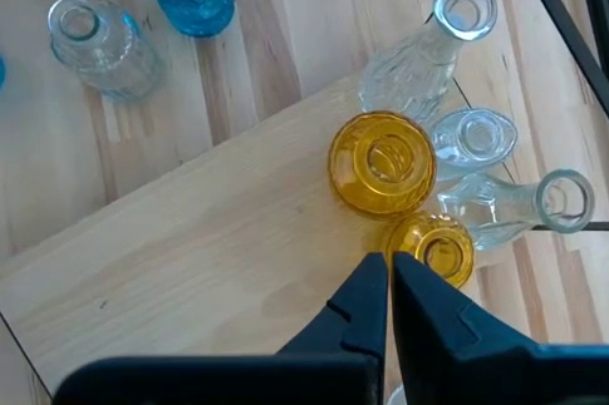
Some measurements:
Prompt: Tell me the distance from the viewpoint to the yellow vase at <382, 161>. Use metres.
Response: 0.251 metres

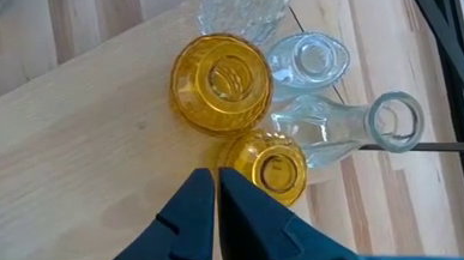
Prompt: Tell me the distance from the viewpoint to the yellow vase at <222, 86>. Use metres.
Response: 0.251 metres

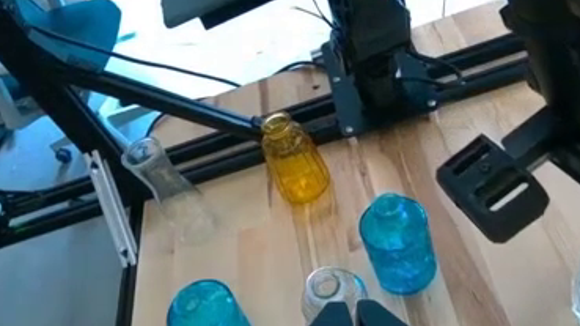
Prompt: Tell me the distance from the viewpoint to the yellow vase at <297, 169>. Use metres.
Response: 0.595 metres

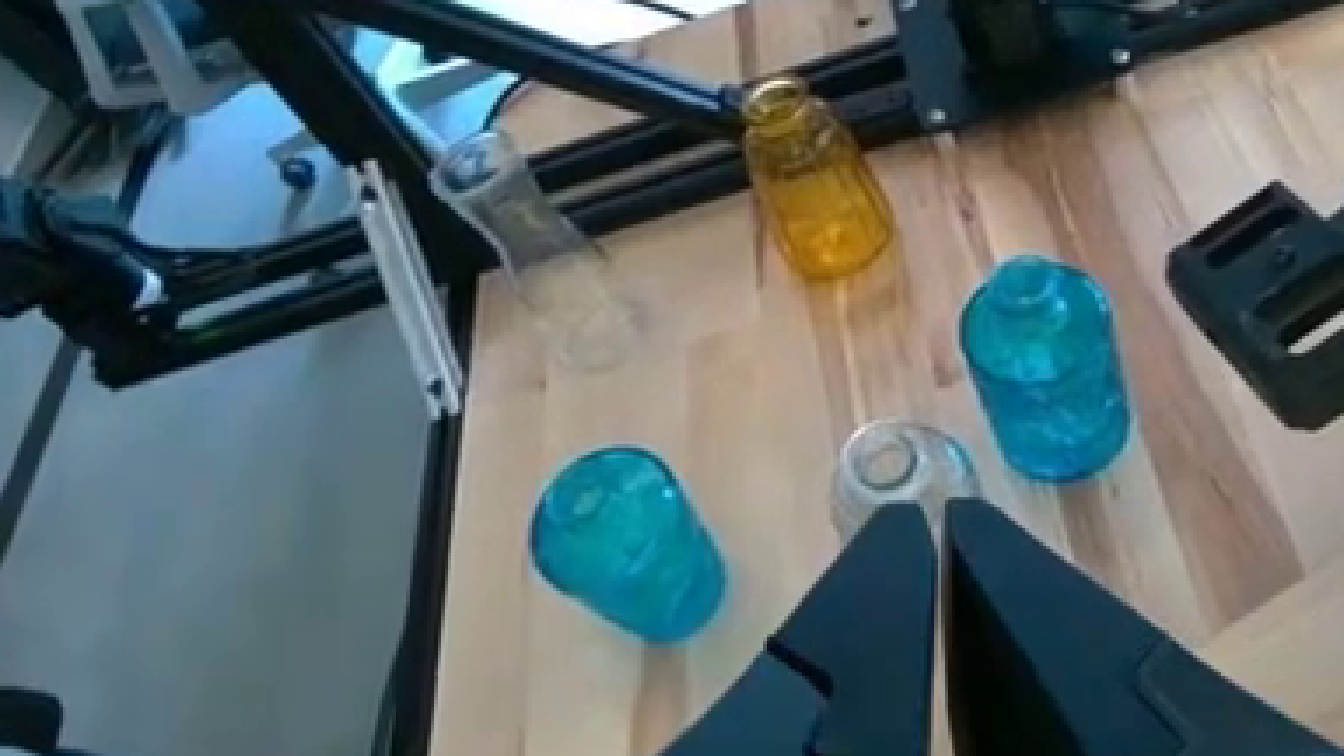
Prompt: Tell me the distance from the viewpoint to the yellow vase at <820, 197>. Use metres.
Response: 0.592 metres

